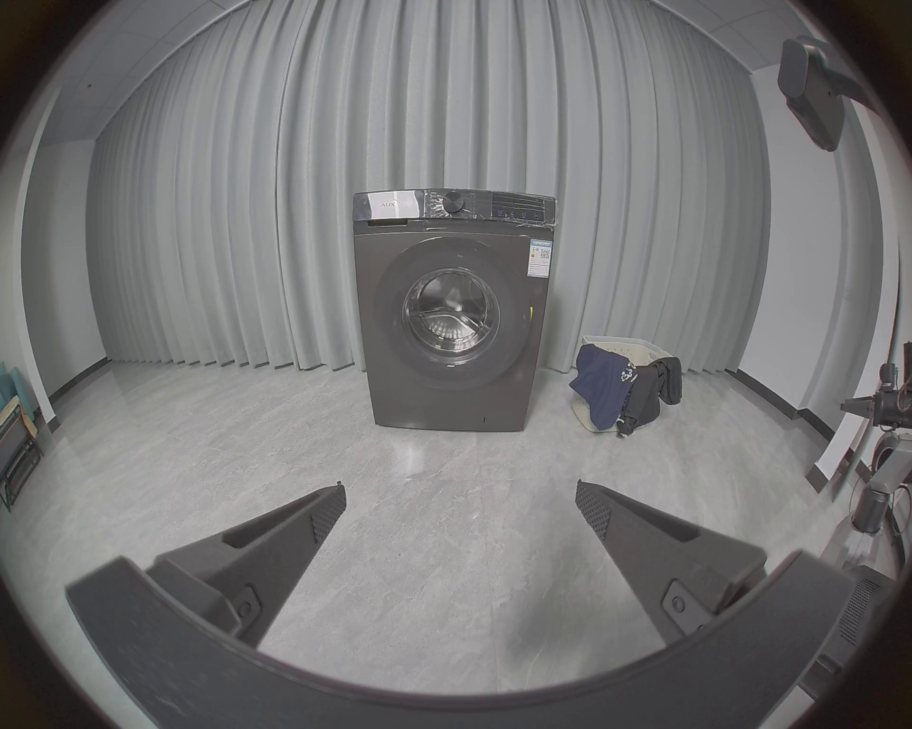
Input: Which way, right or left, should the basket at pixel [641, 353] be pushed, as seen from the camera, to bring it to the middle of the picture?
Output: left
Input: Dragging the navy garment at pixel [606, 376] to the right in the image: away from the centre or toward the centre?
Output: away from the centre
